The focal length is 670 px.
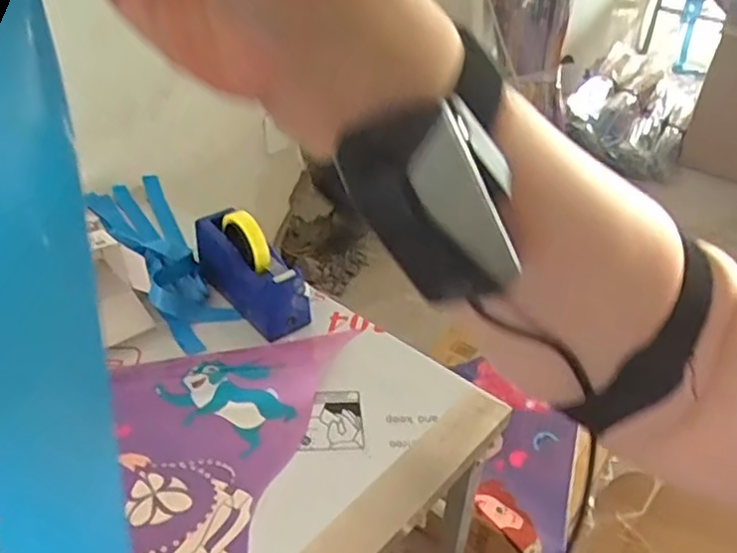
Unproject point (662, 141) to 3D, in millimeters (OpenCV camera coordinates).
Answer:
(932, -426, 2128)

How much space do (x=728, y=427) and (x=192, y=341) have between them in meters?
0.741

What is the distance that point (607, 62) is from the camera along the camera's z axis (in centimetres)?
241.2

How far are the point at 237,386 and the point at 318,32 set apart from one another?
691 millimetres

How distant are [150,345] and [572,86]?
62.82 inches

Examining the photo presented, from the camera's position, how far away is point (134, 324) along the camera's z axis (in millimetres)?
913

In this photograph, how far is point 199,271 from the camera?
3.162 ft

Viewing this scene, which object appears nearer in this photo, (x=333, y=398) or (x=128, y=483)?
(x=128, y=483)

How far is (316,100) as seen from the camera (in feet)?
0.662

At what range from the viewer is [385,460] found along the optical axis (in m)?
0.765

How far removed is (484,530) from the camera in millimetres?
1072

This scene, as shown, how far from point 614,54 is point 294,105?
2457mm

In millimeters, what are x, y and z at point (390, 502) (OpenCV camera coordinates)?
(23, 240, 713)

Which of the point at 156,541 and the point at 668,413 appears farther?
the point at 156,541

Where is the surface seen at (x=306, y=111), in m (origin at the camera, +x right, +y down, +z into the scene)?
(-0.019, -0.050, 0.206)

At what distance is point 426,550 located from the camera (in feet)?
3.750

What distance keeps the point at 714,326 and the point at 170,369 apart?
0.692 m

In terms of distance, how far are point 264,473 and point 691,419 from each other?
544 mm

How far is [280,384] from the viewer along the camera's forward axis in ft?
2.755

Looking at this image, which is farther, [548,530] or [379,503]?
[548,530]

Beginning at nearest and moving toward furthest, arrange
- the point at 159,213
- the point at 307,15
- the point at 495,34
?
the point at 307,15 → the point at 159,213 → the point at 495,34

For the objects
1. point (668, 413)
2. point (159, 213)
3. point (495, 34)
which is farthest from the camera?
point (495, 34)

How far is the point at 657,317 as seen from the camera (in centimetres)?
27.2
